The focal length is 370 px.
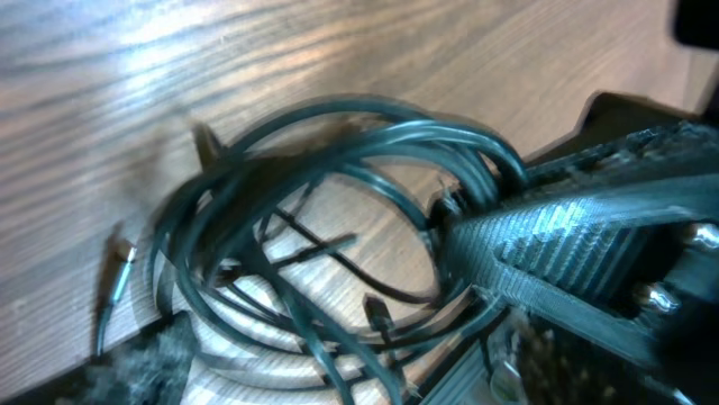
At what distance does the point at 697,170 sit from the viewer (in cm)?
8.5

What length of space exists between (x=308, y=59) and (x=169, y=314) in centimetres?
16.1

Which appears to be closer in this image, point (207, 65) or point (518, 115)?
point (207, 65)

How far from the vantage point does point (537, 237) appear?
9.4 cm

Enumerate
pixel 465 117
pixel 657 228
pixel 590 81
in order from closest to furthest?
1. pixel 657 228
2. pixel 465 117
3. pixel 590 81

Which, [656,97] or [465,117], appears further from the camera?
[656,97]

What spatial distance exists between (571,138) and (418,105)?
0.17 meters

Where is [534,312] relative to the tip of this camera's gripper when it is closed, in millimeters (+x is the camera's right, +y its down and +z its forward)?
(50, -3, 8)

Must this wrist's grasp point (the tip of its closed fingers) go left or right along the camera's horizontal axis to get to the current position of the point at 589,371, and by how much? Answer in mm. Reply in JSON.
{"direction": "right", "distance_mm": 44}

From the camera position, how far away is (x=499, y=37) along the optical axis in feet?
1.00

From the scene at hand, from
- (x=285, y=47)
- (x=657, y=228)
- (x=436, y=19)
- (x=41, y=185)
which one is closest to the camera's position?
(x=657, y=228)

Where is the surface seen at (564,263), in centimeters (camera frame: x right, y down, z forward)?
(5.5, 1.6, 9.9)

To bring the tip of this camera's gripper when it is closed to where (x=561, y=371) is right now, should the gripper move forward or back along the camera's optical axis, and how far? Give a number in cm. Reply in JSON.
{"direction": "back", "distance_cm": 2.0}

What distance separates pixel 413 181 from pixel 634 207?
0.20 meters

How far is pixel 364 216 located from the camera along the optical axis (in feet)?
0.87

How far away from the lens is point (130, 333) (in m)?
0.19

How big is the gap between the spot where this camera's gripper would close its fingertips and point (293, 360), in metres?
0.19

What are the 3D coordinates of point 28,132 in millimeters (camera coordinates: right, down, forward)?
(-133, -28, 144)

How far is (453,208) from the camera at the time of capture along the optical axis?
9.7 centimetres

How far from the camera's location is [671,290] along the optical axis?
98 mm

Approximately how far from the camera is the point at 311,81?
0.21 m

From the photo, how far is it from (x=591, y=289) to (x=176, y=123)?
0.18 m

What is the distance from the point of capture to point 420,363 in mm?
365

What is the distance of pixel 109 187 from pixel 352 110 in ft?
0.46

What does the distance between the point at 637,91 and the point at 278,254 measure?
0.58 meters

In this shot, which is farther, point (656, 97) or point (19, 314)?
point (656, 97)

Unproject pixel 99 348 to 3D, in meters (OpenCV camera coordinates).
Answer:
(-0.131, 0.073, 0.181)
